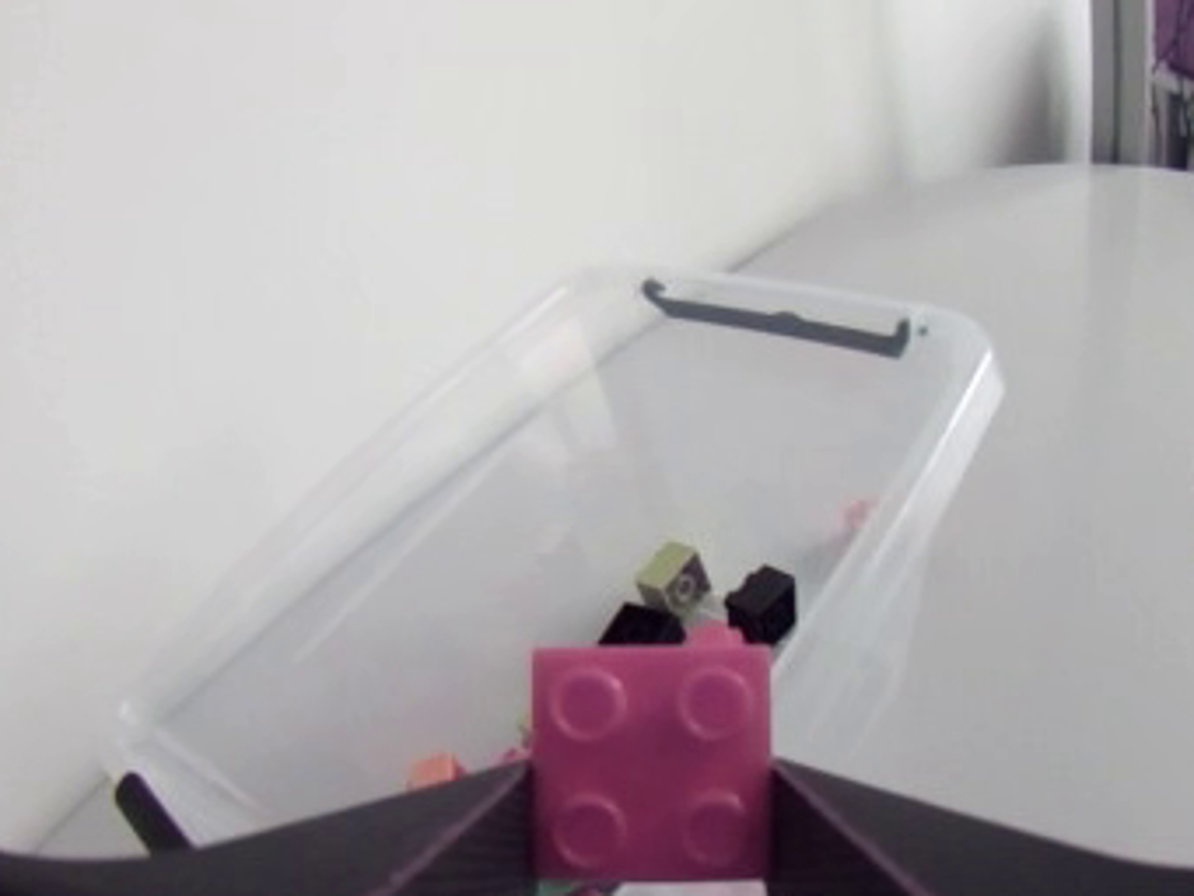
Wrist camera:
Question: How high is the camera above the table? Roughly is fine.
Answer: The camera is at 0.32 meters.

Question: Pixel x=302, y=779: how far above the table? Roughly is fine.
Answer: It's 0.11 meters up.

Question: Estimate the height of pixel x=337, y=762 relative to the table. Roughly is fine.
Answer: It's 0.10 meters up.

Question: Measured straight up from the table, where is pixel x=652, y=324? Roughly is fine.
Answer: Its height is 0.15 meters.

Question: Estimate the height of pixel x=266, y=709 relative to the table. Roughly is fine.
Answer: It's 0.14 meters up.

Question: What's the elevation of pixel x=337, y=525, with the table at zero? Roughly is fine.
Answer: Its height is 0.17 meters.

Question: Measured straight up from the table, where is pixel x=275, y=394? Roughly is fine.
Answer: Its height is 0.13 meters.

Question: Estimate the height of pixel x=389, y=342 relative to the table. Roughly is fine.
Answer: It's 0.11 meters up.

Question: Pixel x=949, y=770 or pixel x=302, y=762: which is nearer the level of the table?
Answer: Pixel x=949, y=770 is lower.

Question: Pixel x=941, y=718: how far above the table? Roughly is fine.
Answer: It's 0.00 meters up.

